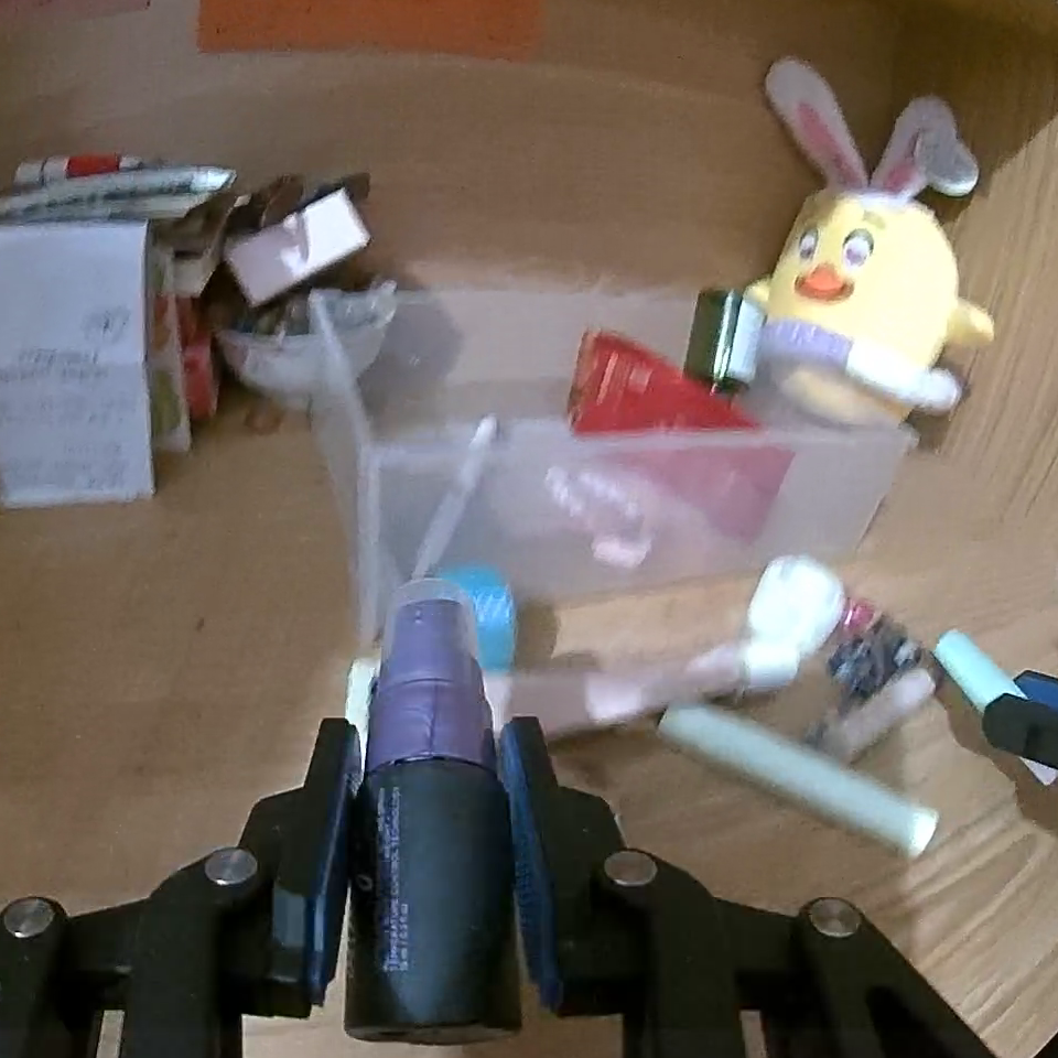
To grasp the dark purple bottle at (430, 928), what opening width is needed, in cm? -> It's about 2.3 centimetres across.
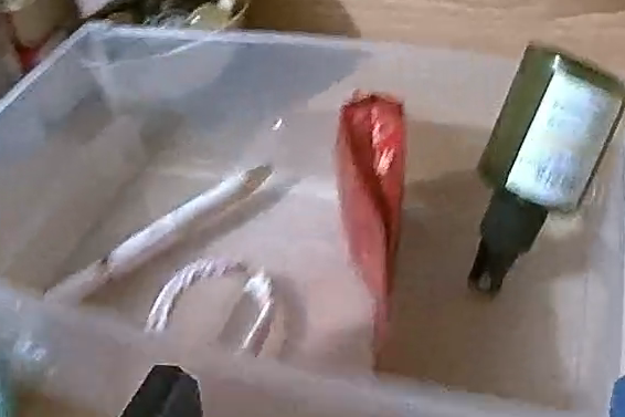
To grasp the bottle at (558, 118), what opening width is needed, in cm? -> It's about 3.9 centimetres across.
